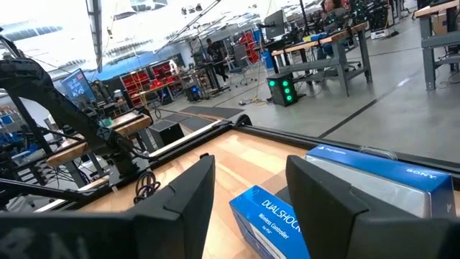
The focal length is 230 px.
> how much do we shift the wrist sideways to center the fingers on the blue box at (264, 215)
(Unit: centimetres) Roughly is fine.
Right: 3 centimetres
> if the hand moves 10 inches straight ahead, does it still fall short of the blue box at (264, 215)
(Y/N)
N
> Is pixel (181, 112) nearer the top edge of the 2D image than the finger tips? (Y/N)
Y
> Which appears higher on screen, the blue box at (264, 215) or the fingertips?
The fingertips
